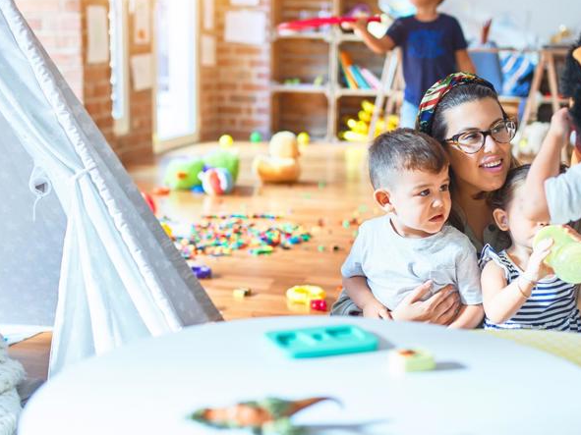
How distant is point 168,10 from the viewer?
23.4 ft

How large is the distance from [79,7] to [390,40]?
1.70 metres

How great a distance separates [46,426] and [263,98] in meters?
6.88

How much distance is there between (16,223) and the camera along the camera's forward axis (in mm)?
2625

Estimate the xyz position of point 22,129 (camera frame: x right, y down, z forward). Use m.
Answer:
(-0.61, -0.20, 2.25)

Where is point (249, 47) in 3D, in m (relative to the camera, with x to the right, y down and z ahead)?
(-0.32, -1.33, 7.68)

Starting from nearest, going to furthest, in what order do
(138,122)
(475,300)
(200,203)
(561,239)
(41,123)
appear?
(561,239)
(475,300)
(41,123)
(200,203)
(138,122)

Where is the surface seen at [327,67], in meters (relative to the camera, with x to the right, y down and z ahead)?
(0.31, -1.22, 7.87)

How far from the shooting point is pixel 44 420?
932mm

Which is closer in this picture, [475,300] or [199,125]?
[475,300]

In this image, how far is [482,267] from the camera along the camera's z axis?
1.76 metres

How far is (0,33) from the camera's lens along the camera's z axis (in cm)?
220

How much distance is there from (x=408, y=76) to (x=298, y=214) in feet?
2.69

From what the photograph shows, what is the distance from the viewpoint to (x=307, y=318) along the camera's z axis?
4.19ft

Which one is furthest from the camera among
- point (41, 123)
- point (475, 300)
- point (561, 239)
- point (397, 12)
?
point (397, 12)

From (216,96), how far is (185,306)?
5658 mm

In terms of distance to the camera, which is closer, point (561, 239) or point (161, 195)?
point (561, 239)

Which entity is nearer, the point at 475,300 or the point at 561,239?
the point at 561,239

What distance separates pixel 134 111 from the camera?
6.12 m

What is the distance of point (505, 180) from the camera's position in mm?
1781

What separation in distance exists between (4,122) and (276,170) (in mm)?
2943

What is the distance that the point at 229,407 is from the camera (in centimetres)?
96

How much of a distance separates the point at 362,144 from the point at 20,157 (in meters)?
5.05
